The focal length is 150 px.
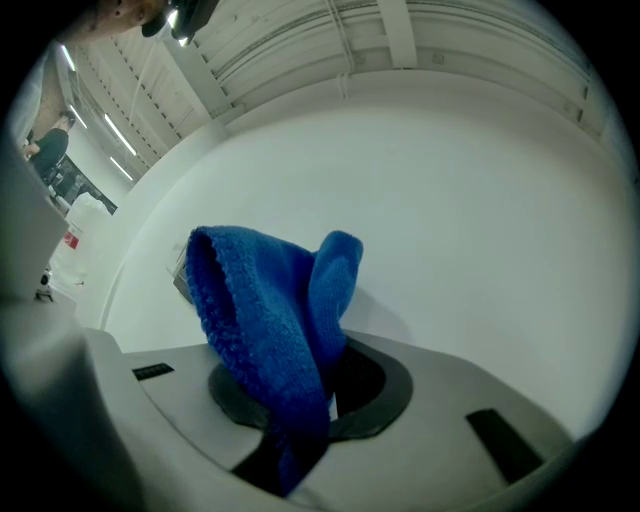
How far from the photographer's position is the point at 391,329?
0.278 feet

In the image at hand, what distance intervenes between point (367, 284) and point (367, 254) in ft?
0.08

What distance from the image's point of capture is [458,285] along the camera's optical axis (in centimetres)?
8.2

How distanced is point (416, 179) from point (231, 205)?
0.31 m

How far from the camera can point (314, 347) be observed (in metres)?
0.07

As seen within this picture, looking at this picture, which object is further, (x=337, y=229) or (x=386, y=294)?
(x=337, y=229)

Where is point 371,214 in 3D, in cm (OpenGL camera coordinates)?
(4.9, 3.8, -13.9)

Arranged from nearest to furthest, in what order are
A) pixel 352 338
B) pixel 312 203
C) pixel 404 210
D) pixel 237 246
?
pixel 237 246 → pixel 352 338 → pixel 404 210 → pixel 312 203

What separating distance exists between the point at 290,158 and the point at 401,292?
0.34 metres

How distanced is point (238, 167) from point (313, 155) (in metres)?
0.28

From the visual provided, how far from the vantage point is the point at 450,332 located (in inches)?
2.74

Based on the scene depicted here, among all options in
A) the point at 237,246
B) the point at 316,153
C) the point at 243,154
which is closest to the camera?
the point at 237,246

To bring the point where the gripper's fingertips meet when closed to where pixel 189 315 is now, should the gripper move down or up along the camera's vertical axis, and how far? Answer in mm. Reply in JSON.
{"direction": "down", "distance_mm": 27}

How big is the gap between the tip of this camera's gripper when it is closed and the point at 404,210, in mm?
130

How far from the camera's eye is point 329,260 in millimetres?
90

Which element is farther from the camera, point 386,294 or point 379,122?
point 379,122

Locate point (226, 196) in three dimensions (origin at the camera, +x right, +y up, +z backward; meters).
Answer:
(-0.219, 0.134, -0.308)

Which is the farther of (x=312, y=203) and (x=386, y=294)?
(x=312, y=203)

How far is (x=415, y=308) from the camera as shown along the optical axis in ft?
0.28

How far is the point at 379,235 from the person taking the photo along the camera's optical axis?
124 mm

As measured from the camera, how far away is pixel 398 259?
0.353 feet

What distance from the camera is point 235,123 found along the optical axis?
1.03 metres

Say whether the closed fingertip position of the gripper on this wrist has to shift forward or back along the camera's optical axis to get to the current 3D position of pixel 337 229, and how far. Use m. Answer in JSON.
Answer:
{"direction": "forward", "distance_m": 0.037}

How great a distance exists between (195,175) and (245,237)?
0.99 m

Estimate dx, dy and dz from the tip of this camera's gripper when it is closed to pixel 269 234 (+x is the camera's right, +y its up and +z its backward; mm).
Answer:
(-54, 76, -69)

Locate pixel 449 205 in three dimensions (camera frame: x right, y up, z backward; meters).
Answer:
(0.123, 0.046, -0.115)

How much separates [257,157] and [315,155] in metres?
0.23
